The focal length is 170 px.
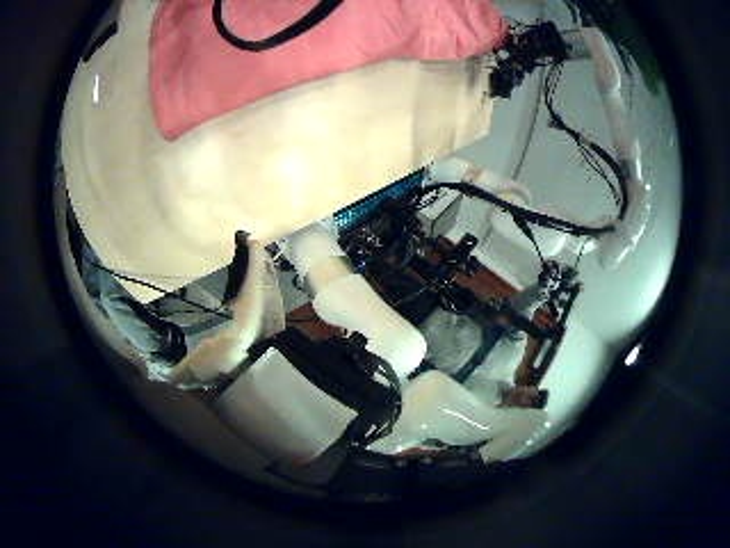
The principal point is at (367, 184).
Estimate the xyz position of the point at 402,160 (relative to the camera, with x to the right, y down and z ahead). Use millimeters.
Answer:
(79, -54, 385)

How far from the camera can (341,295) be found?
0.697ft

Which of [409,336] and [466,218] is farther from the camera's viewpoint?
[466,218]

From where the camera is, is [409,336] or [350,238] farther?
[350,238]

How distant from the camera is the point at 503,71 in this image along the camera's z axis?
0.316 m

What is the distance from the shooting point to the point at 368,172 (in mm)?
337

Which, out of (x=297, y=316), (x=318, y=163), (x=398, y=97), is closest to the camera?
(x=318, y=163)

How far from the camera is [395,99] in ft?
0.967

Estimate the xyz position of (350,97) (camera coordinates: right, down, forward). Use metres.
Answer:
(-0.027, -0.133, 0.243)

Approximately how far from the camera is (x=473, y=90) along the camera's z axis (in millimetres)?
441

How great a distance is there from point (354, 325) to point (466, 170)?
0.464 metres

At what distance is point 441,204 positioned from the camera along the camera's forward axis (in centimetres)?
127.7

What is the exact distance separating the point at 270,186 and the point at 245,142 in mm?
72

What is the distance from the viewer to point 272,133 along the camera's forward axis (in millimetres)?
202

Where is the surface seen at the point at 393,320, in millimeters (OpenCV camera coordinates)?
(33, 175, 185)

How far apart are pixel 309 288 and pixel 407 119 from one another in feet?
1.166

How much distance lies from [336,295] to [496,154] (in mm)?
1316

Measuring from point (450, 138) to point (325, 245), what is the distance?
1.454 feet

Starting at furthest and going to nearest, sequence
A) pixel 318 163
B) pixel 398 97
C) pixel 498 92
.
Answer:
pixel 498 92 > pixel 398 97 > pixel 318 163

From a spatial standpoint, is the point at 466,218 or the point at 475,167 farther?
the point at 466,218

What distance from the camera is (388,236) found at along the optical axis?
69.7cm

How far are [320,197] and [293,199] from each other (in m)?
0.049

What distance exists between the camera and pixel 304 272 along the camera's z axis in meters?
0.254
